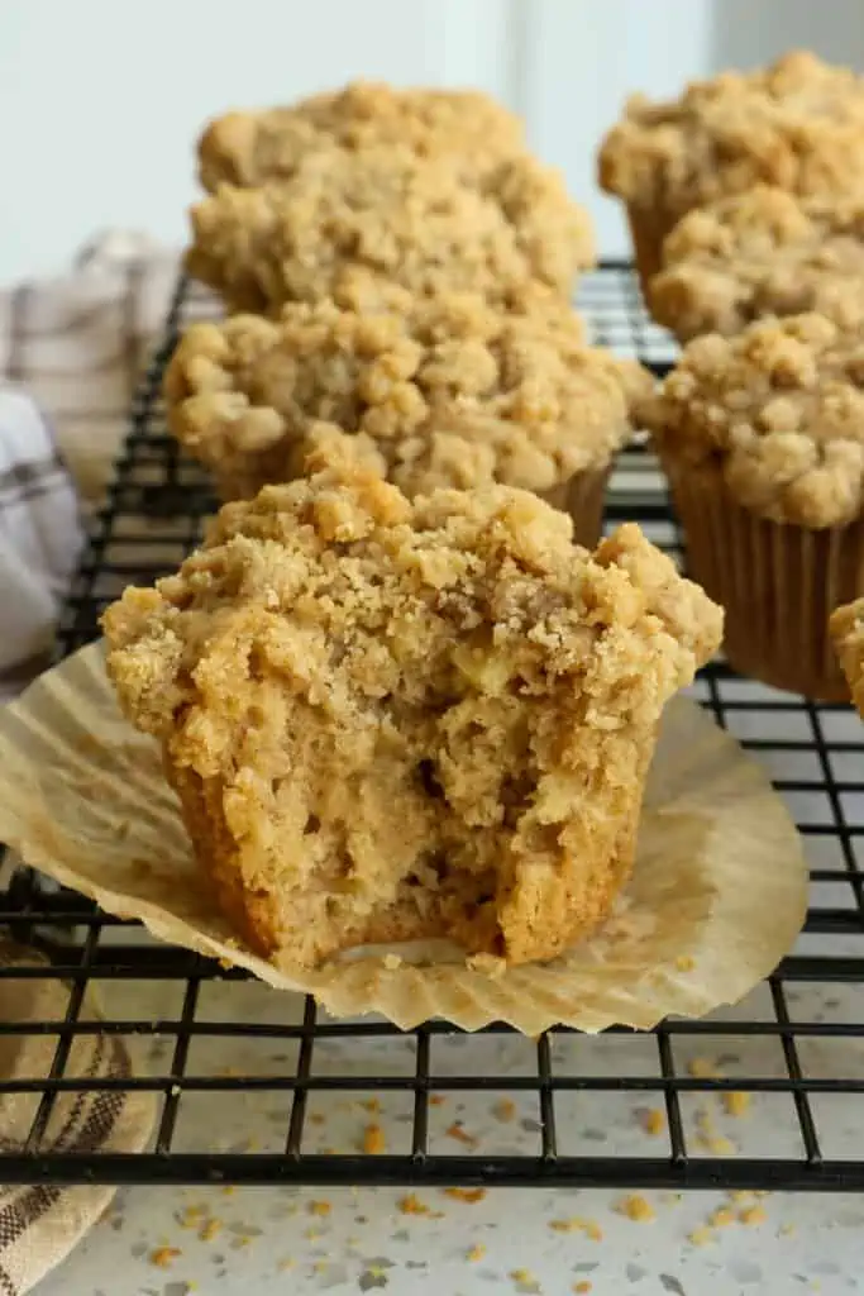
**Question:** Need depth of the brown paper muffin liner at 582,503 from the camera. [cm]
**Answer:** about 38.3 cm

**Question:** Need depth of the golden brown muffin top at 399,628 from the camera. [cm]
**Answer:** about 31.3 cm

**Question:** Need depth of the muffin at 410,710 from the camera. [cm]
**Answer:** about 32.4 cm

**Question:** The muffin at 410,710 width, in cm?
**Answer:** about 7.1 cm

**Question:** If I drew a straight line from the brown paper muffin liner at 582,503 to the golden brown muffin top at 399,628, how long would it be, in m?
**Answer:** about 0.078 m

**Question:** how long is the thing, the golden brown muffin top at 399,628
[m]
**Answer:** about 0.080 m

